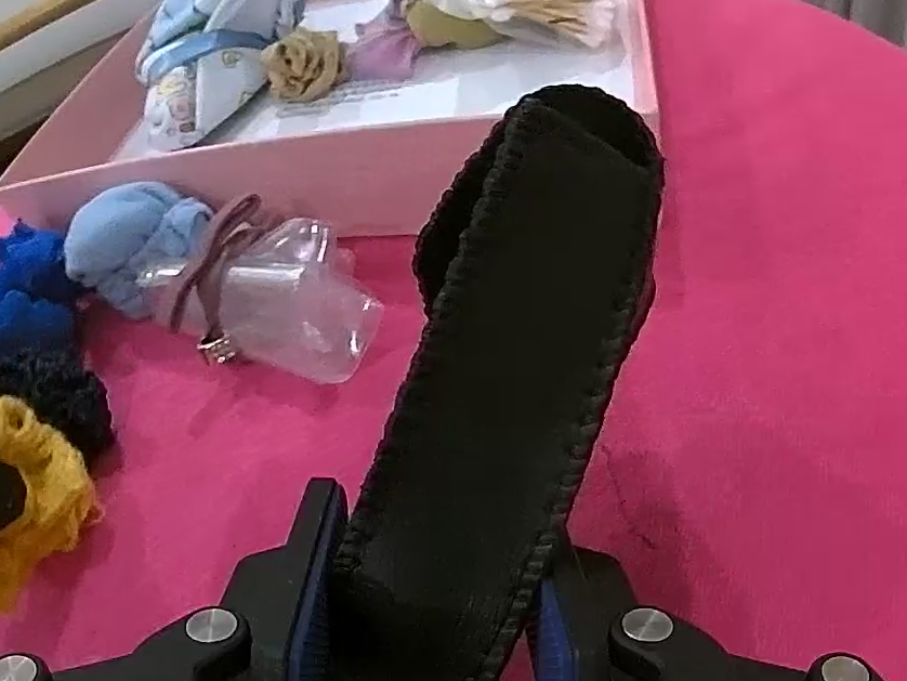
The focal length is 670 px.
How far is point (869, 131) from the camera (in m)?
0.214
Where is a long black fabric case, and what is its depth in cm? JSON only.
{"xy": [518, 306], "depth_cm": 9.6}
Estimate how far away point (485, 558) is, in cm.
9.1
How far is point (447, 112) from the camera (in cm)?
27.2
